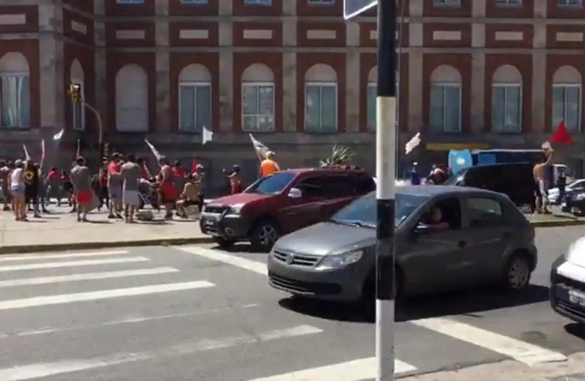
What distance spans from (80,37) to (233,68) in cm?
706

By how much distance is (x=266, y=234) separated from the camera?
15125 millimetres

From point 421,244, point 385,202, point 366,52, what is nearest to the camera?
point 385,202

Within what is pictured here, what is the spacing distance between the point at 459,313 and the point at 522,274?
73.6 inches

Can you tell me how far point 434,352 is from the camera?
24.9 ft

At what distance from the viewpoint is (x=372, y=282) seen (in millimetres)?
8984

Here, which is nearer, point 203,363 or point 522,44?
point 203,363

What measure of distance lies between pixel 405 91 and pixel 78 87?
1553 centimetres

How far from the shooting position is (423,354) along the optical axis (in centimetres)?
750

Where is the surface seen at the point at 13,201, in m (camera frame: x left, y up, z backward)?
(7.69, -0.30, -21.39)

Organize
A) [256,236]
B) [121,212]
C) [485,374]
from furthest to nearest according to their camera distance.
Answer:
1. [121,212]
2. [256,236]
3. [485,374]

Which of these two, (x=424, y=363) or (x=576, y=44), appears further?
(x=576, y=44)

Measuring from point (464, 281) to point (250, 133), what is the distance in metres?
27.4

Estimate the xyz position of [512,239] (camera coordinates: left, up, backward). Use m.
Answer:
(-3.01, -0.67, -10.60)

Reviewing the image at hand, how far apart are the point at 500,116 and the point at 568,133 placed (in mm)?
3308

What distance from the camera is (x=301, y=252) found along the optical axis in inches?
361

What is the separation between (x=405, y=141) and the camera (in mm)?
37875

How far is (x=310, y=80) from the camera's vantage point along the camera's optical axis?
37.2 meters

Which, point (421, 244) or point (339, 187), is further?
point (339, 187)

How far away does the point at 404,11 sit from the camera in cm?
3600

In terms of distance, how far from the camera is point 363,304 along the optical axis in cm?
909

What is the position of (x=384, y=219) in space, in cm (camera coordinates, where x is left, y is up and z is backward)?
(-63, -20, -530)

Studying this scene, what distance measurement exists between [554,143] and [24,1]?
2497 centimetres
